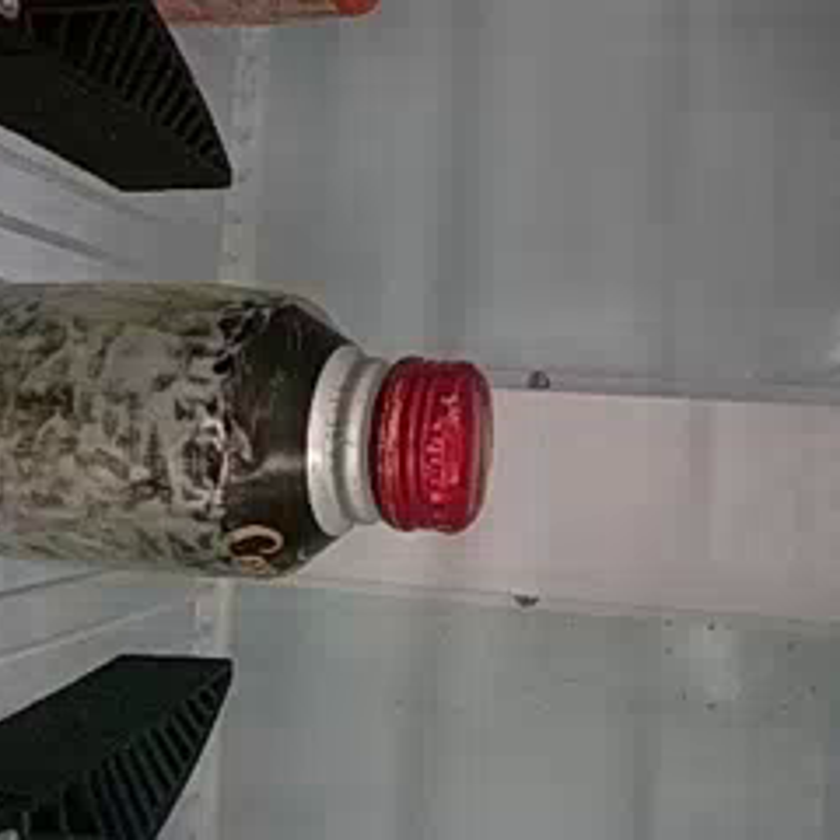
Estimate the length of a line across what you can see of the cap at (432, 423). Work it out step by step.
True size ≈ 3.5 cm
Endpoints: (432, 362), (432, 530)
Apparent size = 530 - 362 = 168 px
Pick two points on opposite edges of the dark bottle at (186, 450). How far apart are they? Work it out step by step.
True size ≈ 5.8 cm
Endpoints: (178, 567), (198, 287)
Apparent size = √((198 - 178)² + (567 - 287)²) = 281 px
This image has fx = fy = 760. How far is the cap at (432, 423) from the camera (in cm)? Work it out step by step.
Distance = focal length · true size / apparent size = 760 · 3.5 / 168 = 15.8 cm
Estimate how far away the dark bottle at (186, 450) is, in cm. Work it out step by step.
Distance = focal length · true size / apparent size = 760 · 5.8 / 281 = 15.7 cm
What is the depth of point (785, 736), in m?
0.298
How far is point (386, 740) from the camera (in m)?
0.324
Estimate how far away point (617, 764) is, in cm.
30.9
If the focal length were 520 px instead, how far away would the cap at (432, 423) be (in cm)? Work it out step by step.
Distance = focal length · true size / apparent size = 520 · 3.5 / 168 = 10.8 cm
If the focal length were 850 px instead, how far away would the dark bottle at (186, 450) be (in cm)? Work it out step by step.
Distance = focal length · true size / apparent size = 850 · 5.8 / 281 = 17.5 cm
